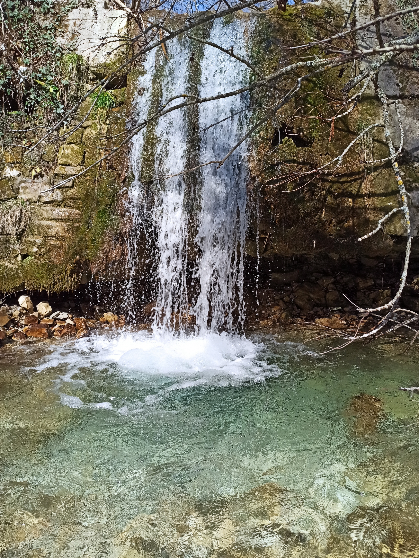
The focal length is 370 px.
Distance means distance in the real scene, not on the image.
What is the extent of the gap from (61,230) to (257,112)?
3067mm

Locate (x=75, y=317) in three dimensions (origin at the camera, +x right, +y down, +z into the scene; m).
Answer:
(-1.95, 0.56, 5.45)

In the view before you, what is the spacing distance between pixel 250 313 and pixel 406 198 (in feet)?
10.1

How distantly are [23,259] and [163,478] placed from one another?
387 cm

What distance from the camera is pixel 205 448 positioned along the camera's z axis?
2.55m

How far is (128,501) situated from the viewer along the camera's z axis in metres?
2.05

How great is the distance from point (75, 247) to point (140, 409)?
2834 mm

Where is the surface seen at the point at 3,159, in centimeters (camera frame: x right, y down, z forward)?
(-302, -176, 550)

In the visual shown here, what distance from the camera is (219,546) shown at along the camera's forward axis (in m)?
1.75

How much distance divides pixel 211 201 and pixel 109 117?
1968mm

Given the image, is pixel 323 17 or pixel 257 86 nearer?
pixel 257 86

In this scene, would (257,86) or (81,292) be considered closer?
(257,86)

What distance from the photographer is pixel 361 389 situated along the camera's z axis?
334cm

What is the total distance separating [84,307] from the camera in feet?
18.4

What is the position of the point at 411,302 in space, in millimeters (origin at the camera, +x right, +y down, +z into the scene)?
(2860, 336, 5297)

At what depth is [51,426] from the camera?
2.79 metres

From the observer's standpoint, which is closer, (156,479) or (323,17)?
(156,479)

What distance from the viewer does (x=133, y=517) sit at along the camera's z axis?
6.36 ft

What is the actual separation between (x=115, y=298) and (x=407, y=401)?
4085 millimetres

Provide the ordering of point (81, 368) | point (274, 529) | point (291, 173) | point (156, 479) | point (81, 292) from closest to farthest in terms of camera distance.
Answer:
point (274, 529)
point (156, 479)
point (81, 368)
point (291, 173)
point (81, 292)

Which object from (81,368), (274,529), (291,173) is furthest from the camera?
(291,173)

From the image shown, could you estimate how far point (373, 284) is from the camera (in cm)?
562

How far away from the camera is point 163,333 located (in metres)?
5.16
